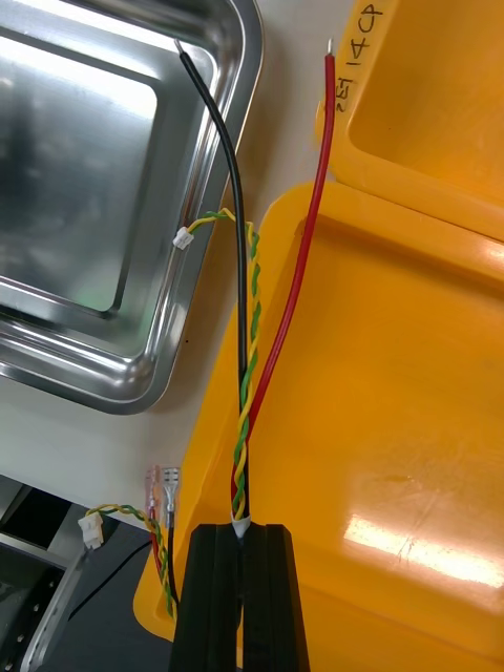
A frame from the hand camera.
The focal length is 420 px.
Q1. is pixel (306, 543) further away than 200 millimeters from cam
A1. yes

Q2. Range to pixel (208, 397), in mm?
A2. 223 millimeters, roughly.

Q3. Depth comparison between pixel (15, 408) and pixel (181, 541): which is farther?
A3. Pixel (15, 408) is the more distant one.

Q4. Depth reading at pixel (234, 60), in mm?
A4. Close to 216 millimeters.

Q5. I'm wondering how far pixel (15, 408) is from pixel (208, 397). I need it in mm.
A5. Straight line: 189 millimeters.

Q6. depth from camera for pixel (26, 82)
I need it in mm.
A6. Pixel (26, 82) sits about 249 millimeters away.

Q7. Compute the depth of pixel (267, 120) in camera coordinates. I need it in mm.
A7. Somewhere near 240 millimeters.

